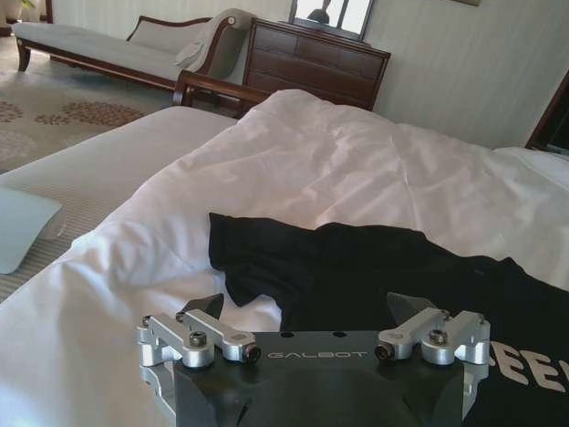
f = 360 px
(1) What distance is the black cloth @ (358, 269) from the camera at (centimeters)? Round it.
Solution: 49
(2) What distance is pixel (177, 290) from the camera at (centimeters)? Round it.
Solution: 40
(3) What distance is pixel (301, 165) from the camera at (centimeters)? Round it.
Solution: 81
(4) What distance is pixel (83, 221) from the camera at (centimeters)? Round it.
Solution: 74
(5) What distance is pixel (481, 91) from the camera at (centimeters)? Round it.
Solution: 334
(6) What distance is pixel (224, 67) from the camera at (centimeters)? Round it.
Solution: 316
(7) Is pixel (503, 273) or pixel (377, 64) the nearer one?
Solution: pixel (503, 273)
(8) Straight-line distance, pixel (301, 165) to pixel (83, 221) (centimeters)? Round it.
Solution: 47
